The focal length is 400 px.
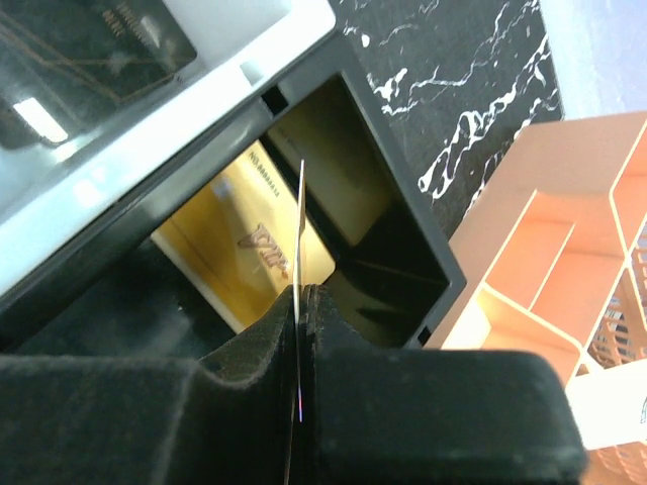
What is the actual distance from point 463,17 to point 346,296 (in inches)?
8.44

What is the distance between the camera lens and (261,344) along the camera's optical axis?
0.09 metres

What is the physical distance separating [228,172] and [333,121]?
61 millimetres

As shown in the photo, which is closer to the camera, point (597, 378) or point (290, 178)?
point (290, 178)

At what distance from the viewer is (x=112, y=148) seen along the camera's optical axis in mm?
92

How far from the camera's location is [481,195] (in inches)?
12.13

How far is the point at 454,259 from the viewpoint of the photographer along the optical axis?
0.17 metres

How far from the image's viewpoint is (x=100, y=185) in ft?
0.30

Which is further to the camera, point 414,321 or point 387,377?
point 414,321

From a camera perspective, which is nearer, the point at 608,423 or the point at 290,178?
the point at 290,178

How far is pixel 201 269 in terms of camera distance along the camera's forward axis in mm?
184

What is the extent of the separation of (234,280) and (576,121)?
0.28 metres

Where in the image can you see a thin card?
(301, 216)

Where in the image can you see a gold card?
(244,252)

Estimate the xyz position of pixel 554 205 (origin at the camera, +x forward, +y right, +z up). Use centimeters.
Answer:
(27.3, 16.0, 2.8)

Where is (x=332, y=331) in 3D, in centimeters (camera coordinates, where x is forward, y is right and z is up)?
(9.4, 0.2, -2.0)

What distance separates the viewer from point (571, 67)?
366mm

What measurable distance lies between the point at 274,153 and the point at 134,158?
10.3cm

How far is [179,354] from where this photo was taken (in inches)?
7.34
